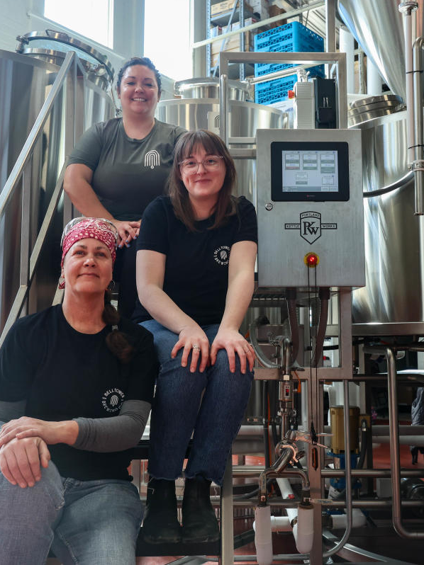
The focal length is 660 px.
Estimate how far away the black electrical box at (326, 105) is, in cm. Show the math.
Opposite edges: (324, 78), (326, 128)
True size ≈ 19.7 cm
Size in pixels = sqrt((326 - 324)^2 + (128 - 78)^2) = 50 px
Distance = focal length * true size / size in pixels = 660 * 19.7 / 50 = 260.0 cm
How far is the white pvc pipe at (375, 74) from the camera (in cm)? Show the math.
Opposite edges: (368, 56), (368, 95)
True size ≈ 29.9 cm
Size in pixels = 95 - 56 = 39 px
Distance = focal length * true size / size in pixels = 660 * 29.9 / 39 = 506.0 cm
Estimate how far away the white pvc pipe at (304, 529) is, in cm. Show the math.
Opposite edges: (303, 505), (303, 554)
True size ≈ 16.4 cm
Size in pixels = 554 - 505 = 49 px
Distance = focal length * true size / size in pixels = 660 * 16.4 / 49 = 220.9 cm
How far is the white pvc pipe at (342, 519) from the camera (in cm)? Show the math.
Opposite edges: (331, 521), (365, 516)
True size ≈ 16.9 cm
Size in pixels = sqrt((365 - 331)^2 + (521 - 516)^2) = 34 px
Distance = focal length * true size / size in pixels = 660 * 16.9 / 34 = 328.1 cm
